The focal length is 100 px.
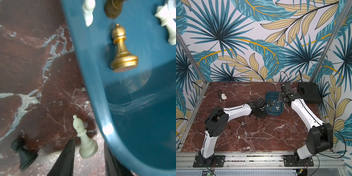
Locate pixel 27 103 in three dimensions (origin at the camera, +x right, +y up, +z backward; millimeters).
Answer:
(-56, -13, -92)

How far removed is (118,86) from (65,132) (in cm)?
7.3

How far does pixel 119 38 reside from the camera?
0.094 meters

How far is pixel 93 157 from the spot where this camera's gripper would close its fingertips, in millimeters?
31

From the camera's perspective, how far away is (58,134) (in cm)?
10.1

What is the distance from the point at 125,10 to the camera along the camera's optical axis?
0.330 feet

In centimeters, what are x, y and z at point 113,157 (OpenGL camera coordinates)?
(1.8, -4.5, -6.8)

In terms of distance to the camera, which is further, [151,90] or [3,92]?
[151,90]

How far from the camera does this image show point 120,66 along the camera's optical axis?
0.295 feet

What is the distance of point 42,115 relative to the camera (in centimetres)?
9.6

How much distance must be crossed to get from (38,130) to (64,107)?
1.26 inches

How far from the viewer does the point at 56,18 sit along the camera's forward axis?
90 millimetres

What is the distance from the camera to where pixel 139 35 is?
10.7 centimetres

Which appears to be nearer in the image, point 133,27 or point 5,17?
point 5,17

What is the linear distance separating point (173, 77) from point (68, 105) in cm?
13.3

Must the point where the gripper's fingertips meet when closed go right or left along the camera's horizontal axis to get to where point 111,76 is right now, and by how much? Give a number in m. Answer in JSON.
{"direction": "right", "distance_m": 0.024}

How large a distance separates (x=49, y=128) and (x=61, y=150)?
2.7 cm

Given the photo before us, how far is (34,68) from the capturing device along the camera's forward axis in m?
0.090

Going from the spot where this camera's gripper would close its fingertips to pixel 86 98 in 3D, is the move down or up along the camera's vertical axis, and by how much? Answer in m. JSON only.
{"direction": "up", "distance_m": 0.040}

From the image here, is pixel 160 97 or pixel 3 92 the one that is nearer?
pixel 3 92

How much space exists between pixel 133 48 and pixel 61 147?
4.94 inches

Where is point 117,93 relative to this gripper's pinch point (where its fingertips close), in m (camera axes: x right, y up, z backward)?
(0.031, 0.044, -0.012)

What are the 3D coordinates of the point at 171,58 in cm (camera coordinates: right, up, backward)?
(10.3, 3.4, -12.0)

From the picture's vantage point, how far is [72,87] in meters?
0.100

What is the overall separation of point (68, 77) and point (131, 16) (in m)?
0.090
